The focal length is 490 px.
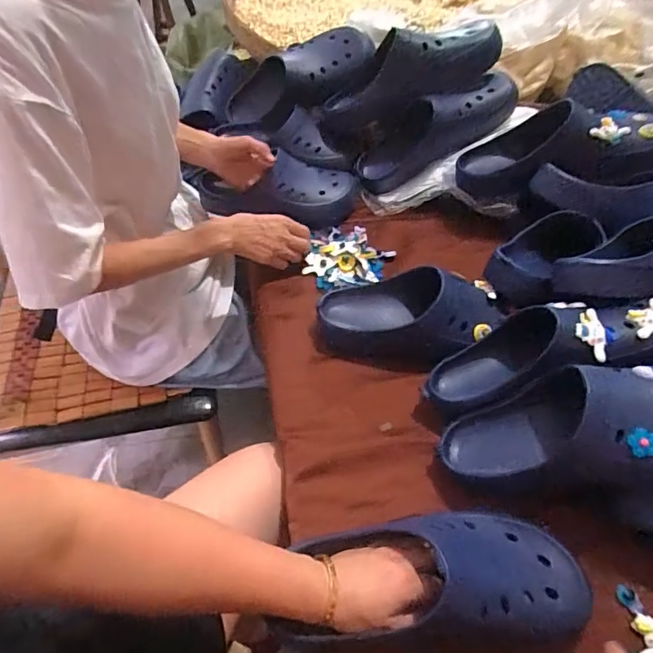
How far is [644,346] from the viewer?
1.672ft

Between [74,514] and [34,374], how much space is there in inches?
25.03

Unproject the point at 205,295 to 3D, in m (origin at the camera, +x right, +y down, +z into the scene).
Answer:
(-0.214, -0.054, 0.867)

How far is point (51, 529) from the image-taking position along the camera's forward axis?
1.005 ft

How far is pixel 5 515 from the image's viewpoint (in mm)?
284

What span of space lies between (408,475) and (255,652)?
0.435 meters

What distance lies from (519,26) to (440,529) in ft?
2.648

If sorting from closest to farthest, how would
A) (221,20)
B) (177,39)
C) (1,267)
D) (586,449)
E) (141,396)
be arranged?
(586,449), (141,396), (1,267), (221,20), (177,39)

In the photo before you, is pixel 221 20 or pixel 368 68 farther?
pixel 221 20

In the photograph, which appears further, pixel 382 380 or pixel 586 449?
pixel 382 380

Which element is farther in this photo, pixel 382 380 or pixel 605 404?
pixel 382 380

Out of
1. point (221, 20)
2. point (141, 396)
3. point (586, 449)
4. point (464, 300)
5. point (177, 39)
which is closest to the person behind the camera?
point (586, 449)

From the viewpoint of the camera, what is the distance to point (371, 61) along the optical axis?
2.811ft

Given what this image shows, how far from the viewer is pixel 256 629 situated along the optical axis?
748 mm

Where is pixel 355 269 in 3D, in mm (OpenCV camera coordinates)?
(43, -86, 736)

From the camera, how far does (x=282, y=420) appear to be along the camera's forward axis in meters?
0.592

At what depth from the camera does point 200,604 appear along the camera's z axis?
365 millimetres

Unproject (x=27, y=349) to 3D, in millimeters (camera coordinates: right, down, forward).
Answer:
(-540, 42, 888)

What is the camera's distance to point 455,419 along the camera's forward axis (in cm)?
55.6

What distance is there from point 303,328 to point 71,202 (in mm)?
321

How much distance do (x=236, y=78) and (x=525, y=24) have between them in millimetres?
552

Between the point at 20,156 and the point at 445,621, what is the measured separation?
0.586m

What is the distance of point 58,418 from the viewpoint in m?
0.797
